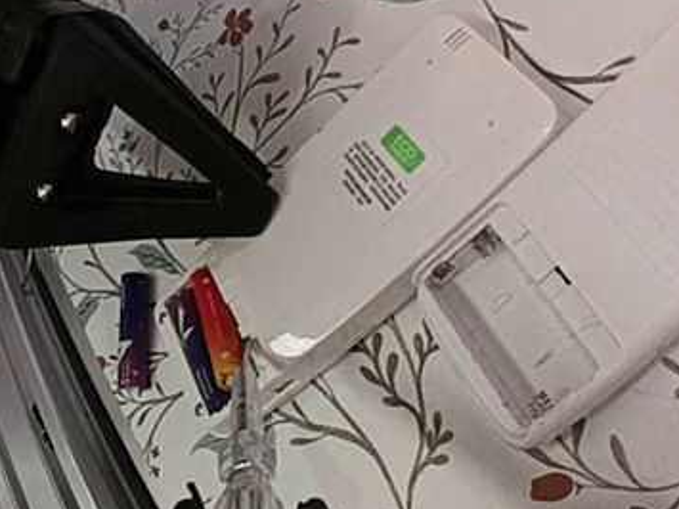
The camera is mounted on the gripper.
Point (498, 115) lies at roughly 16.0 cm from the camera.
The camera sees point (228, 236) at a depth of 18.4 cm.
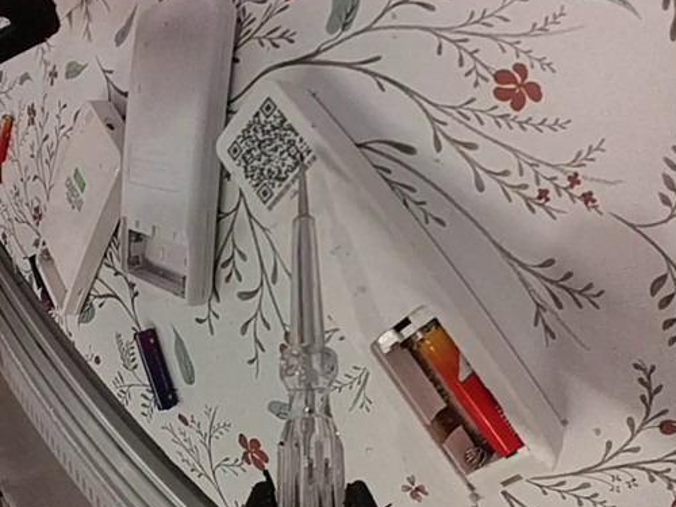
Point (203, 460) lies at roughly 22.1 cm from the camera.
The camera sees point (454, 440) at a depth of 13.0 cm.
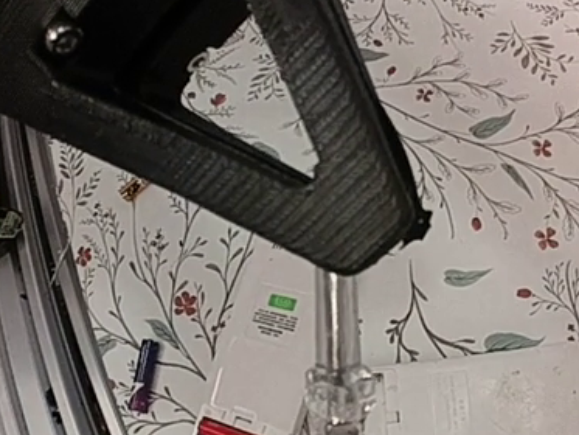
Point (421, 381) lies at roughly 24.2 cm from the camera.
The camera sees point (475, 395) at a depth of 23.1 cm.
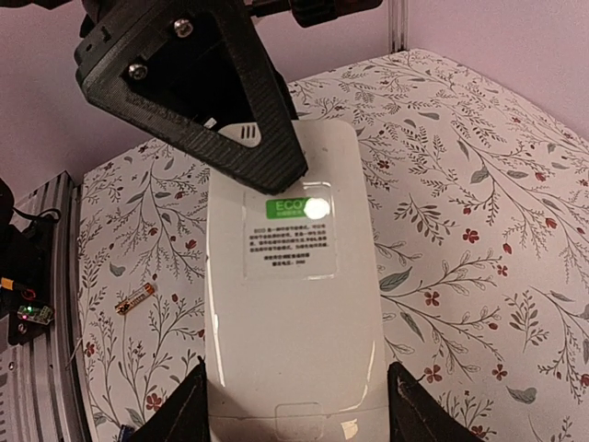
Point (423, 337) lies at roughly 21.4 cm from the camera.
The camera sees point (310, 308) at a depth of 9.1 cm.
